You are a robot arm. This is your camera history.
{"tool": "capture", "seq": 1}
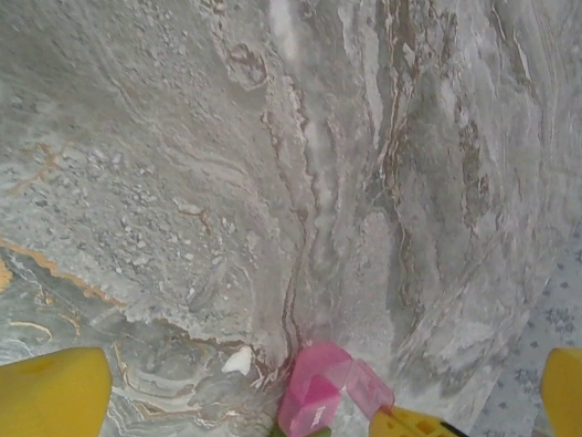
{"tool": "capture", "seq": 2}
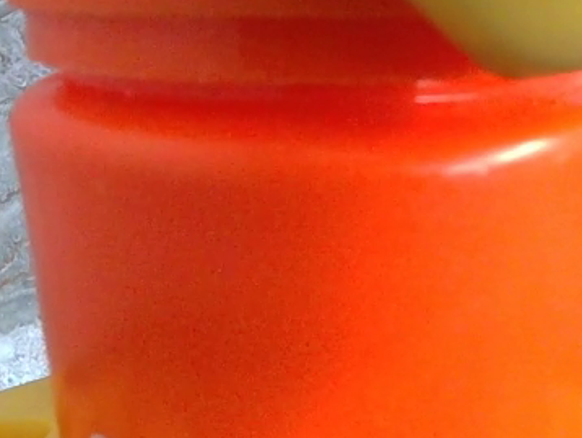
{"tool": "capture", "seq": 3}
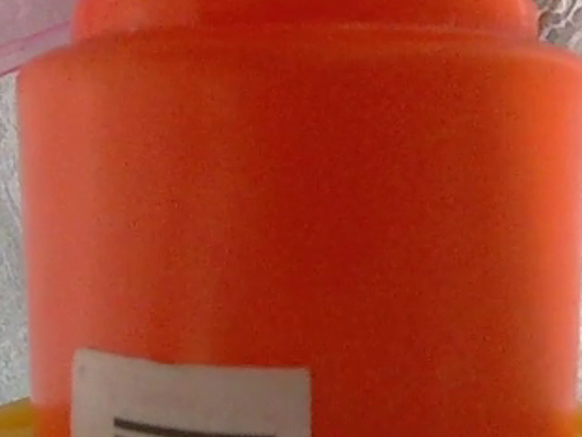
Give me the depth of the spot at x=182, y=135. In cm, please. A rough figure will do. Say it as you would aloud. Six centimetres.
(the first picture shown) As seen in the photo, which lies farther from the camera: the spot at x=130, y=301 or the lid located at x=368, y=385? The lid located at x=368, y=385.
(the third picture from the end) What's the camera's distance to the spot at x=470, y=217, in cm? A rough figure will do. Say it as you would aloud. Thirty-nine centimetres.
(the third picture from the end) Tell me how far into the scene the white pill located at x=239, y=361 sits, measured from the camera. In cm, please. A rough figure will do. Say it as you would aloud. Twenty-five centimetres.
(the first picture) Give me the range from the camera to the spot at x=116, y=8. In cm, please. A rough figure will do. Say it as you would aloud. Fifteen centimetres.
